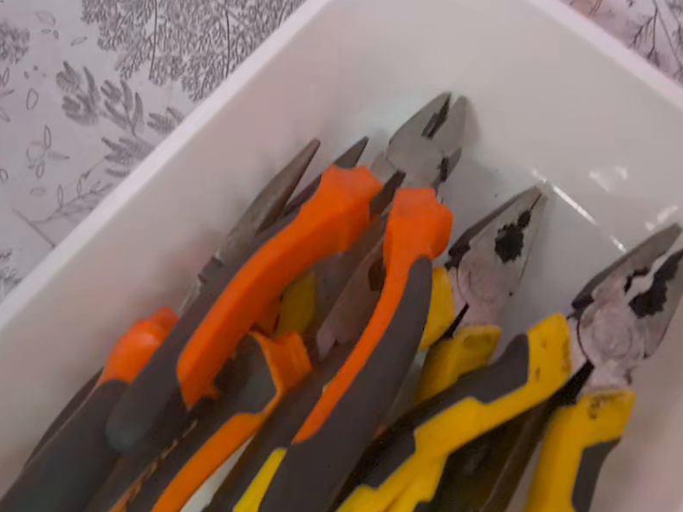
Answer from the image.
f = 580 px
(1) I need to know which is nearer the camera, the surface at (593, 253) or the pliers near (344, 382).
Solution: pliers near (344, 382)
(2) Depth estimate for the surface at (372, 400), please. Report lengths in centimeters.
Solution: 14.6
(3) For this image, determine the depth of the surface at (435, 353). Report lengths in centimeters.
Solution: 17.8
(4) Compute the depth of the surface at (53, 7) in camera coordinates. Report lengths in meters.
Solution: 0.271
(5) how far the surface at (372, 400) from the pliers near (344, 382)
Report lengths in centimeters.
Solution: 0.8
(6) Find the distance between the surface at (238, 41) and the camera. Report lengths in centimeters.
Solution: 25.7
